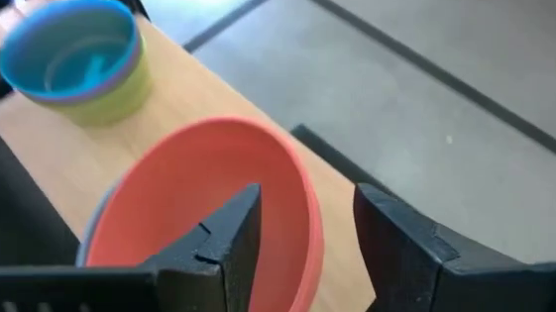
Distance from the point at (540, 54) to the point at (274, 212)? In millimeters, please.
1978 millimeters
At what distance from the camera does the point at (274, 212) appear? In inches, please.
8.4 inches
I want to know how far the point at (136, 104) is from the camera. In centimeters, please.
32.9 centimeters
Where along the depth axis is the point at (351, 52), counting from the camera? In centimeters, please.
161.9 centimeters
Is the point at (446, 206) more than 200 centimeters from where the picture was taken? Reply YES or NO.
NO
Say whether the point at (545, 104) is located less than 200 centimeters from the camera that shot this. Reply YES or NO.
YES
